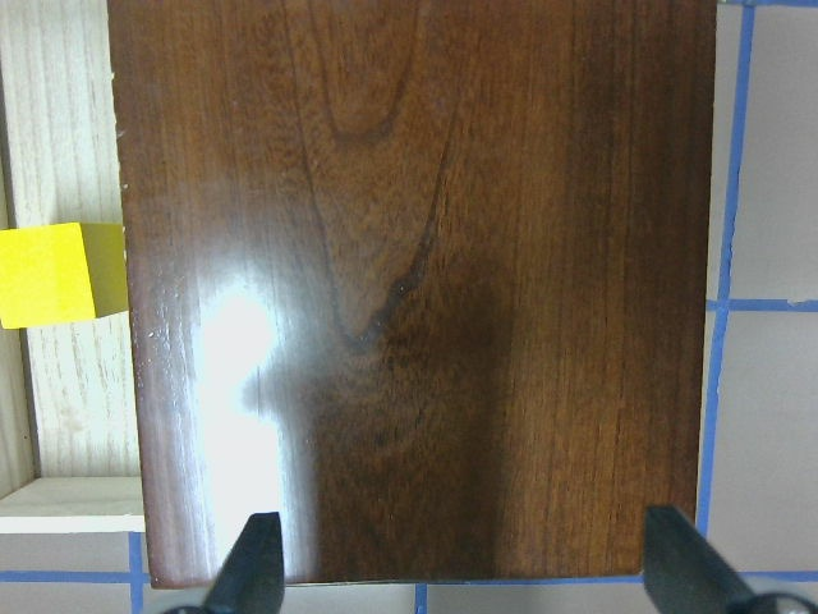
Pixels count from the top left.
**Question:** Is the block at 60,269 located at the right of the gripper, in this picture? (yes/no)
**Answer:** no

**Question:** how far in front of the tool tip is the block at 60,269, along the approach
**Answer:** 15.5 centimetres

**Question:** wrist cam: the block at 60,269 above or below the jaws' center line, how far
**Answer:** 6.2 centimetres up

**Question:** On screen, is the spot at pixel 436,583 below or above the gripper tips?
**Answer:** below

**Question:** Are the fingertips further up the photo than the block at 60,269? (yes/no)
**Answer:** no

